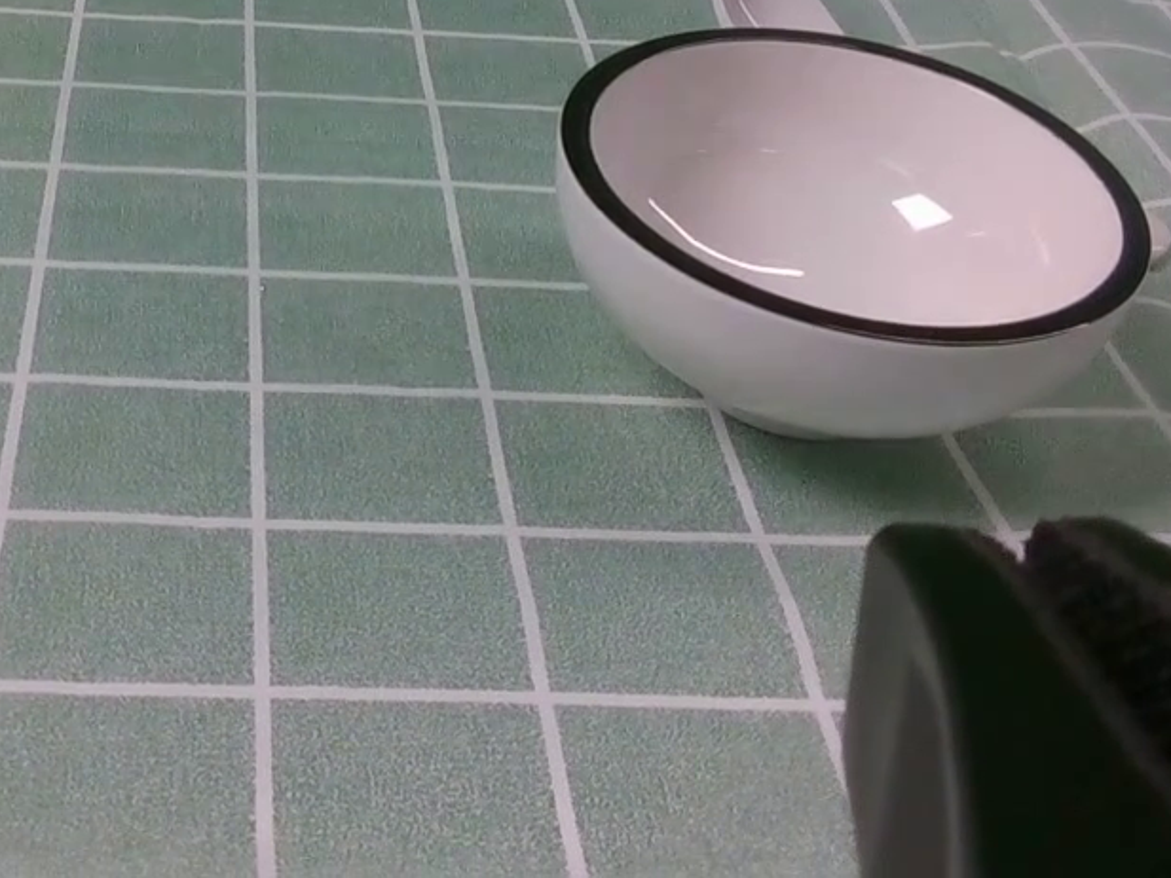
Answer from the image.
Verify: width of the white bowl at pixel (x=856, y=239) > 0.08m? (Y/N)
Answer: Y
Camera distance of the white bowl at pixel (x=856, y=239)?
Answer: ~36.7cm
